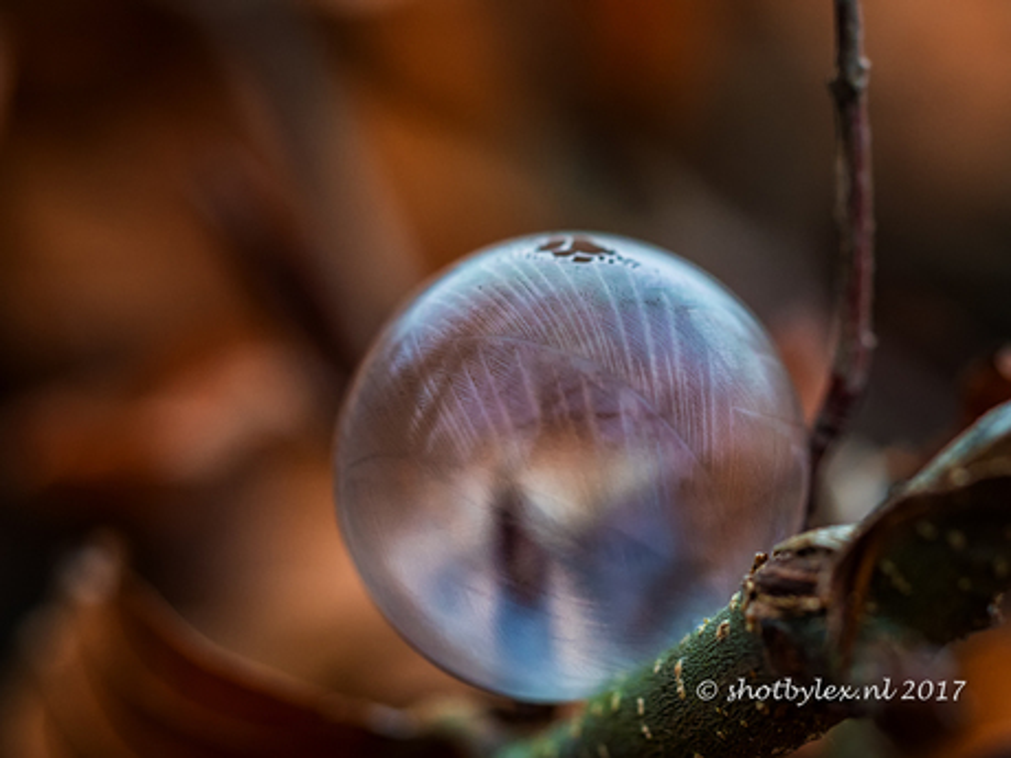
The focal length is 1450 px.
> Give the 3D distance separating the spot at <515, 521> and the soap bubble sphere at <565, 462>.
0.7 centimetres.
> Out of the spot at <574, 451> and the spot at <809, 589>, which is closer in?
The spot at <809, 589>.
> how far the spot at <574, 451> from the spot at <809, 589>
2.9 centimetres.
> depth of the soap bubble sphere at <565, 462>
12.2 centimetres.
> If I'm looking through this camera, how far away is the spot at <559, 539>?
12.4 centimetres.
> what is distance of the spot at <515, 521> to the camera
12.4 centimetres.
